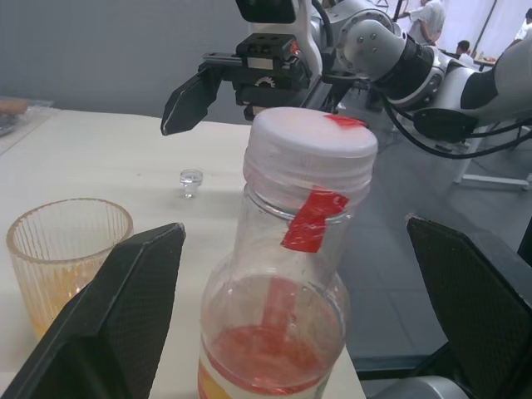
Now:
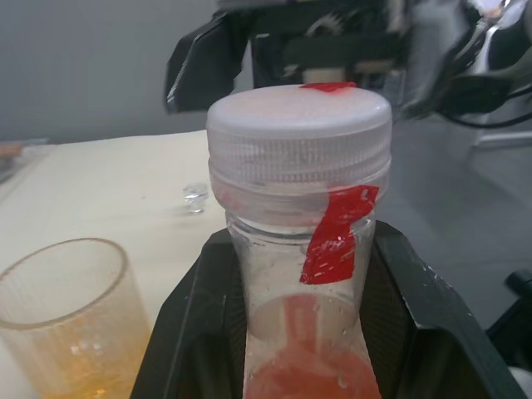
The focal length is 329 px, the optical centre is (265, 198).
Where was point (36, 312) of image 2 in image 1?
[44, 255]
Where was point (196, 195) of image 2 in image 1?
[191, 181]
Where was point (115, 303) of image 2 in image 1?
hidden
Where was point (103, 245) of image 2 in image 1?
[111, 207]
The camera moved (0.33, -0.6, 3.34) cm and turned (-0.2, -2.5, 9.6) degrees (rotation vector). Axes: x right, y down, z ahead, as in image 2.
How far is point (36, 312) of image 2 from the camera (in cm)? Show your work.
Match in image 1: (44, 255)
Lens distortion: small
Without the rotation = (44, 255) rotated by (0.2, 2.5, -9.6) degrees = (76, 286)
Parallax in x = 76 - 36 = 40 px
Pixels from centre = 76 - 265 = -189 px
Depth = (focal length * move right - pixels from centre * move ahead) / parallax = (329 * 0.33 - (-189) * 3.34) / 40 = (108.57 - (-631.26)) / 40 = 739.83 / 40 = 18.5 cm
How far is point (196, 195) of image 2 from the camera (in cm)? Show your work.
Match in image 1: (191, 181)
Lens distortion: small
Without the rotation = (191, 181) rotated by (0.2, 2.5, -9.6) degrees = (204, 191)
Parallax in x = 204 - 196 = 8 px, too small to triangulate
Depth by eye ≈ 39.4 cm
